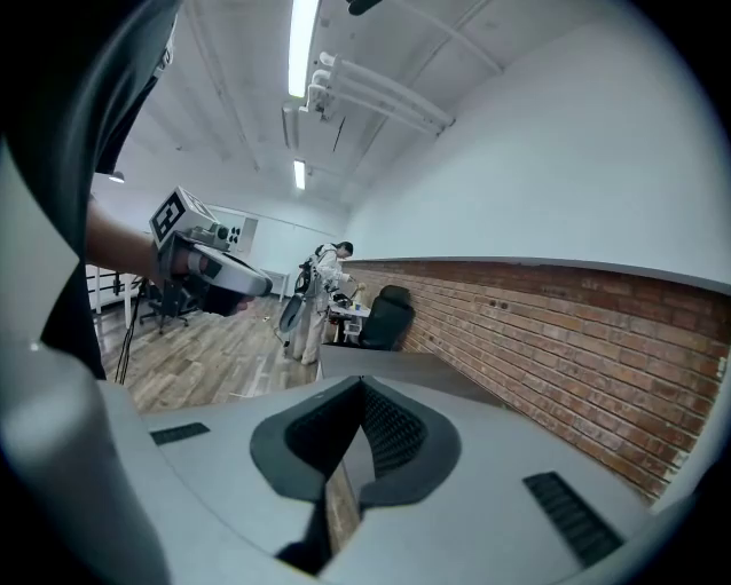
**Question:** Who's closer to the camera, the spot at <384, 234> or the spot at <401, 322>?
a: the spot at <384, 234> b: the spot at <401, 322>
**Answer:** b

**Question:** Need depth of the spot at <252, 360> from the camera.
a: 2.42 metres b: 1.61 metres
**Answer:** b

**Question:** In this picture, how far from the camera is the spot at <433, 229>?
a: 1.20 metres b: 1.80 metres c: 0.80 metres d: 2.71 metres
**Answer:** a

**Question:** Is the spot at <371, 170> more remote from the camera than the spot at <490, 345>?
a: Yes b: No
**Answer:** a

